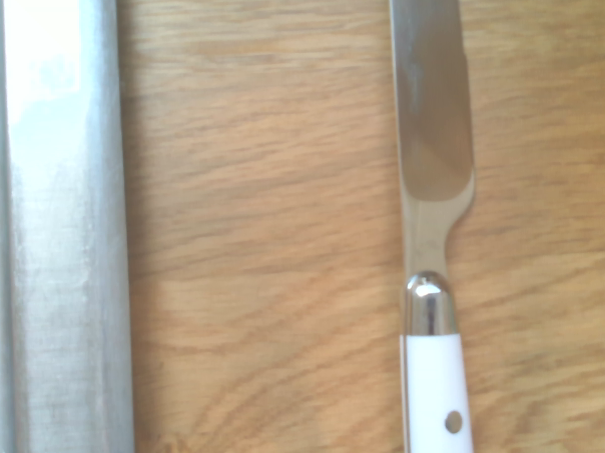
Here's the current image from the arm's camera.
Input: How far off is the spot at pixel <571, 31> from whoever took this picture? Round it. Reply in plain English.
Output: Its depth is about 0.15 m.
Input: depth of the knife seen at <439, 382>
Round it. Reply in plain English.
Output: I'd say 0.14 m.
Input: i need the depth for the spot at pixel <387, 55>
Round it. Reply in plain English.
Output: It's roughly 0.15 m from the lens.
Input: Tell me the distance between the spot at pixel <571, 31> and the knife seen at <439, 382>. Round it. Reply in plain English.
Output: Straight line: 0.09 m.
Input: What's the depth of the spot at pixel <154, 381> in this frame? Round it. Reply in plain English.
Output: Somewhere near 0.15 m.
